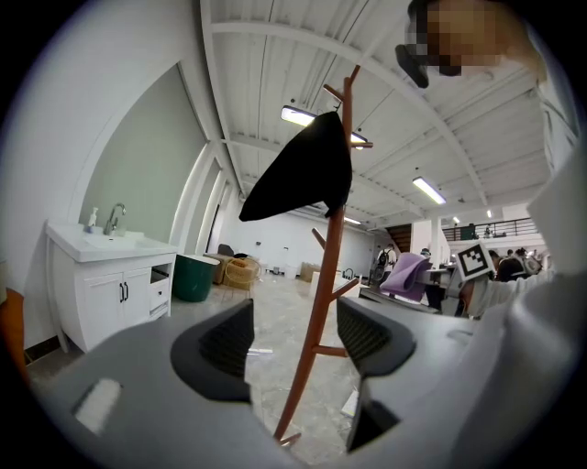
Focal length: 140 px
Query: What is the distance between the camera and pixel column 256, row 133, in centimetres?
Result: 211.9 centimetres
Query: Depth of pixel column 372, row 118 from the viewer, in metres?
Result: 1.380 metres
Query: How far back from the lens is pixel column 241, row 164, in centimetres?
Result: 320.3 centimetres
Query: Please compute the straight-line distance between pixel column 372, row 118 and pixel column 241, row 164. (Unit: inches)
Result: 119.8 inches
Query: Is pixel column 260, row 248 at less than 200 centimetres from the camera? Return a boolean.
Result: false
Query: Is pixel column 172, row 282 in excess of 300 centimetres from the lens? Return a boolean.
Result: false
